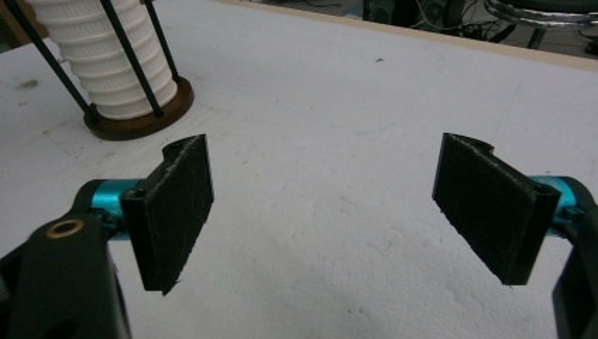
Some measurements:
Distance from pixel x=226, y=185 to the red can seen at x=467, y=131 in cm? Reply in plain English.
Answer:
I don't see any red can in this image.
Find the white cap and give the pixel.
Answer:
I don't see the white cap anywhere in the frame.
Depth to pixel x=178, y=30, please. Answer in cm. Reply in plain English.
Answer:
Seen from the camera, pixel x=178, y=30 lies at a depth of 48.4 centimeters.
